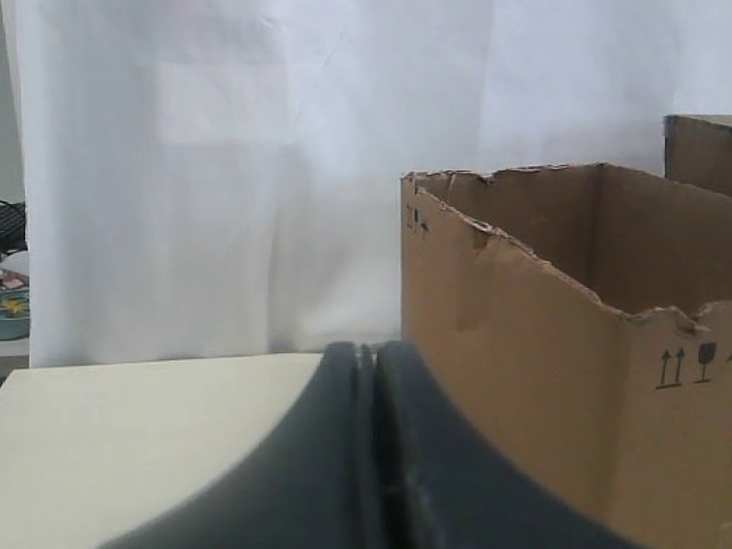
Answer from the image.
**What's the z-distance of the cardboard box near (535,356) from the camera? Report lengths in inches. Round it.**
16 in

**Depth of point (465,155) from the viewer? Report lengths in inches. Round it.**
27 in

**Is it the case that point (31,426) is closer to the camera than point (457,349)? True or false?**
False

